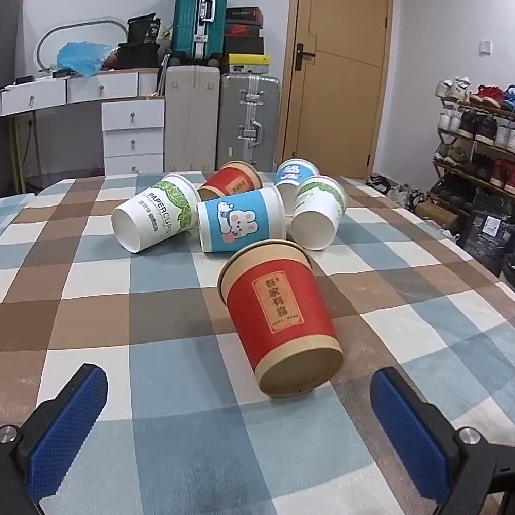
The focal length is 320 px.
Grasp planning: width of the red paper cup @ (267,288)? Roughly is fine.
63 mm

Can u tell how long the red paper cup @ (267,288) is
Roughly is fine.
113 mm

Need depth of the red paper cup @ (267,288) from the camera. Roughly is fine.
213 mm

